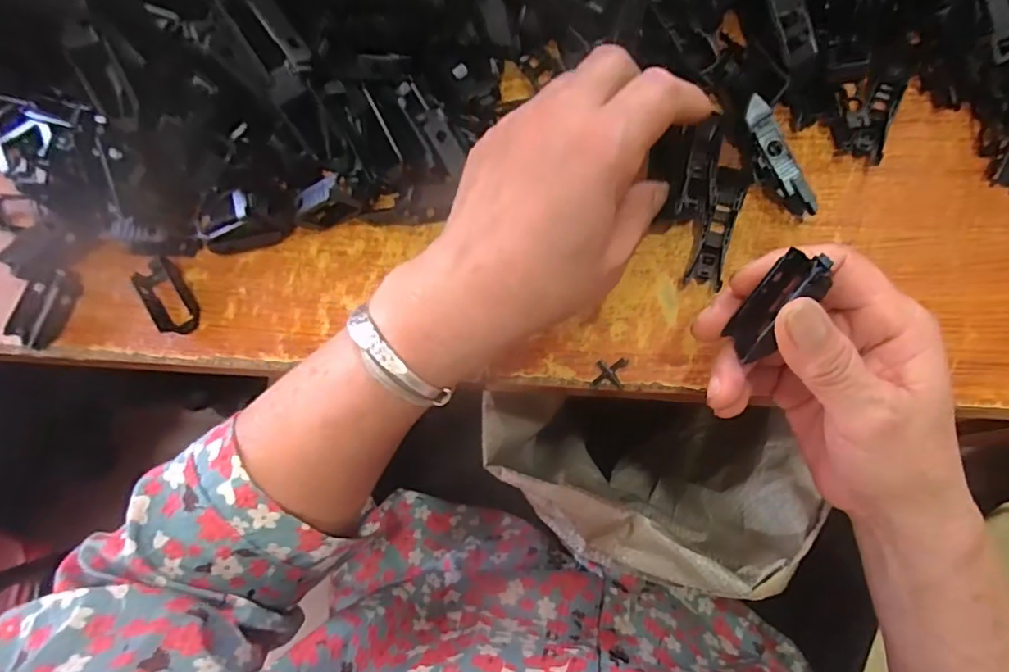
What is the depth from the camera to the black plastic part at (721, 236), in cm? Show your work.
Edges: (735, 169), (701, 284)
Actual size across the view ~ 6.5 cm
Size in pixels = sqrt((735 - 701)**2 + (284 - 169)**2) = 120 px
Focal length ~ 540 px
Depth = focal length * actual size / size in pixels = 540 * 6.5 / 120 = 29.2 cm
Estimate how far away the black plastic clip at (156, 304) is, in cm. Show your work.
Edges: (150, 260), (191, 333)
Actual size across the view ~ 4.9 cm
Size in pixels = sqrt((191 - 150)**2 + (333 - 260)**2) = 84 px
Depth = focal length * actual size / size in pixels = 540 * 4.9 / 84 = 31.5 cm
